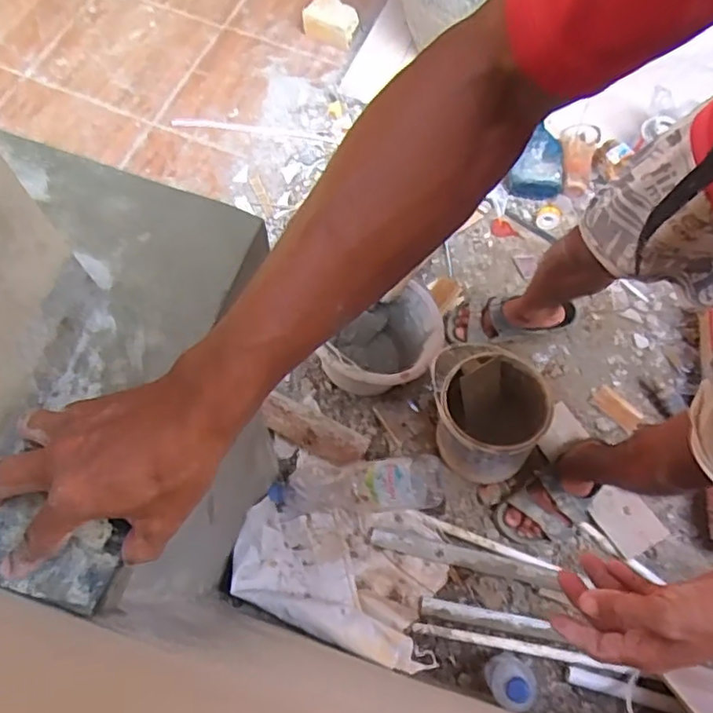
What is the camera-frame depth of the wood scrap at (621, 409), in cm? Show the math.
Edge pixels: (594, 390), (638, 427)
True span across the view ≈ 11.7 cm
Span in the image = √((638 - 594)² + (427 - 390)²) = 57 px
Focal length ≈ 600 px
Depth = focal length · true span / span in the image = 600 · 11.7 / 57 = 123.2 cm
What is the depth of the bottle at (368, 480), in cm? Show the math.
Edge pixels: (270, 487), (443, 483)
True span across the view ≈ 30.8 cm
Span in the image = √((443 - 270)² + (487 - 483)²) = 173 px
Depth = focal length · true span / span in the image = 600 · 30.8 / 173 = 106.8 cm
